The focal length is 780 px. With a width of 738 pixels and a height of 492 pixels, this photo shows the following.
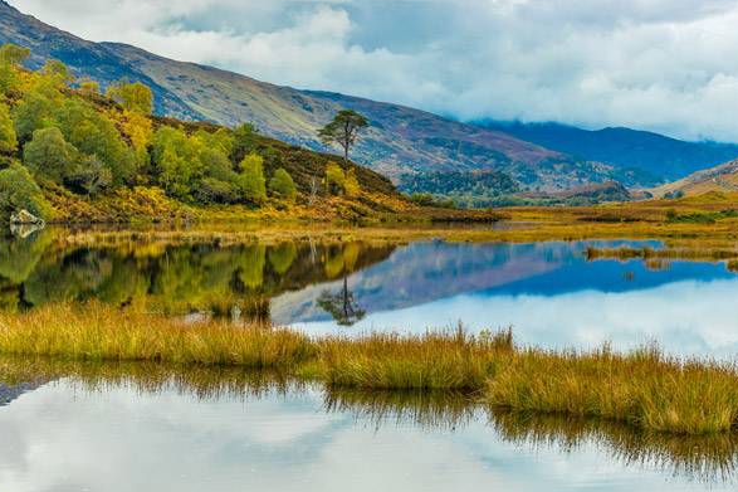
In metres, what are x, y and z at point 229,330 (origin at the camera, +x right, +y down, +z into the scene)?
(-3.86, 2.35, 22.01)

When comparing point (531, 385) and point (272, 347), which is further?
point (272, 347)

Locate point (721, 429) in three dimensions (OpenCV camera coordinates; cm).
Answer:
(653, 341, 1409)

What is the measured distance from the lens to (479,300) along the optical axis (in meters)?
39.5

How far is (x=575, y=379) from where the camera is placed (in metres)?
15.8

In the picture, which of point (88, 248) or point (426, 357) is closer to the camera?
point (426, 357)

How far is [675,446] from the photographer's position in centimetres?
1354

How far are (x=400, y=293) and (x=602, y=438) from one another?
90.7ft

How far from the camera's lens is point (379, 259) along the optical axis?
201 ft

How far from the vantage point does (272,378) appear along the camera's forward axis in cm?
1923

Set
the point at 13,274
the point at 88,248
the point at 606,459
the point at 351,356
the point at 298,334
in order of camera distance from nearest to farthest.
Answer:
1. the point at 606,459
2. the point at 351,356
3. the point at 298,334
4. the point at 13,274
5. the point at 88,248

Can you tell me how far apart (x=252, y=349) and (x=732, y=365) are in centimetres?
1194

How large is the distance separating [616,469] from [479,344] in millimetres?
8197

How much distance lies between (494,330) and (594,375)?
11828mm

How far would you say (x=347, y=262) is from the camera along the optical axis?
190ft

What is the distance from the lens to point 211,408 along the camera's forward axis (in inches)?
639

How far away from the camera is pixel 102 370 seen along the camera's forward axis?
19.7m

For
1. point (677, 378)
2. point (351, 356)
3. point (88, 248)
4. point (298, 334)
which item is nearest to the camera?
point (677, 378)

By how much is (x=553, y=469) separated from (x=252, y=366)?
32.6ft

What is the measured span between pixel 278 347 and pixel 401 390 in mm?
4231

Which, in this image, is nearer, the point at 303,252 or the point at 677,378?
the point at 677,378

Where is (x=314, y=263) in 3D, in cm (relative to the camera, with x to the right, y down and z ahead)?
(-379, 127, 5583)

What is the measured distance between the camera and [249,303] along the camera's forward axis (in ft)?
99.7
